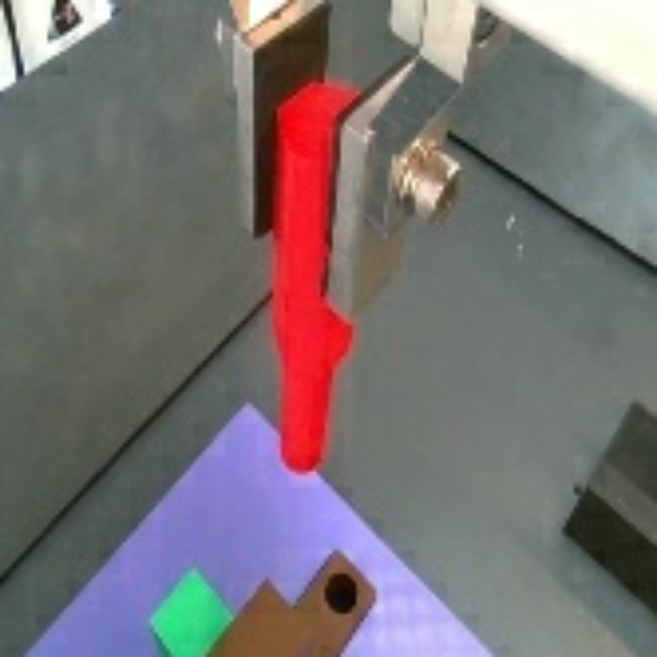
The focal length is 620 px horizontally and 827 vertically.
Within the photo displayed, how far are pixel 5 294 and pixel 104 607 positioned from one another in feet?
0.586

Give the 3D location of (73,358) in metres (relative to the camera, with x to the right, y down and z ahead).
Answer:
(-0.186, 0.016, 0.438)

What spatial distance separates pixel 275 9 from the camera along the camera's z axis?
139mm

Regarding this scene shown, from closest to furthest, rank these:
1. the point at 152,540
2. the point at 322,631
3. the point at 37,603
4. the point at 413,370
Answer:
the point at 322,631 < the point at 152,540 < the point at 37,603 < the point at 413,370

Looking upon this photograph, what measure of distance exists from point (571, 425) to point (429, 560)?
0.150 metres

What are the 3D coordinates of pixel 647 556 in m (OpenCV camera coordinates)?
(0.204, 0.110, 0.408)

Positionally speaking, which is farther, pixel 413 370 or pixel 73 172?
pixel 413 370

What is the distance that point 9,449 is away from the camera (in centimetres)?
40.9

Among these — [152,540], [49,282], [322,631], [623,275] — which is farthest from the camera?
[623,275]

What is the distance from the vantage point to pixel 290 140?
141 millimetres

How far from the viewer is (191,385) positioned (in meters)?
0.500

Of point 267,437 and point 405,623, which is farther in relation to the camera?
point 267,437

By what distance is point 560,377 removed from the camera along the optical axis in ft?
1.717

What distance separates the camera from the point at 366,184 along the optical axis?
0.130 metres

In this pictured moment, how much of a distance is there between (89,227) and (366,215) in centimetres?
36.6

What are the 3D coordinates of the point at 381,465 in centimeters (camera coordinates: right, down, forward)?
(4.0, 7.8, 47.3)

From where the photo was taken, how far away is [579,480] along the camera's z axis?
1.560 feet

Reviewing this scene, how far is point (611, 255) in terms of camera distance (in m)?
0.599

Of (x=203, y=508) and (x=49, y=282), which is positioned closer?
(x=203, y=508)

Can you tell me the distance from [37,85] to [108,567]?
0.849 feet

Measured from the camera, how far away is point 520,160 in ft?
2.098

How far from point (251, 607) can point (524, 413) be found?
11.79 inches

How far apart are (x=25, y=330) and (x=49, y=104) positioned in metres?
0.123
